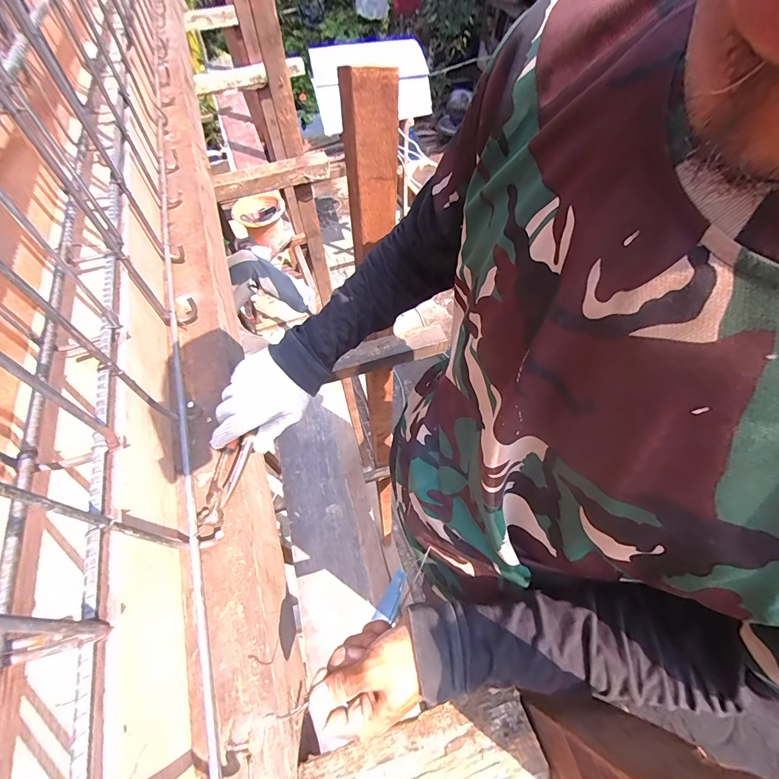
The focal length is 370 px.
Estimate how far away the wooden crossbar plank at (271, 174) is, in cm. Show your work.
Edge pixels: (214, 190), (329, 163)
Physical span ≈ 33.8 cm
Span in the image = √((329 - 214)² + (190 - 163)²) = 118 px
Depth = focal length · physical span / span in the image = 370 · 33.8 / 118 = 106.0 cm
